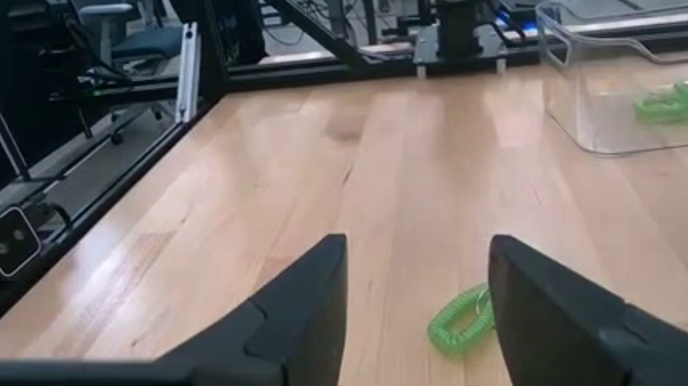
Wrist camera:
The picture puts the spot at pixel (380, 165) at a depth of 20 inches.
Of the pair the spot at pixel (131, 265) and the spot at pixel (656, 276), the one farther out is the spot at pixel (131, 265).
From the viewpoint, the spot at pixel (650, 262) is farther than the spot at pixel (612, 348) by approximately 10 inches.
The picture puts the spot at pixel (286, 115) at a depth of 27 inches.
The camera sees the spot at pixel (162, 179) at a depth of 22 inches.
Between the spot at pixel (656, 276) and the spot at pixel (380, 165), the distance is 10 inches.
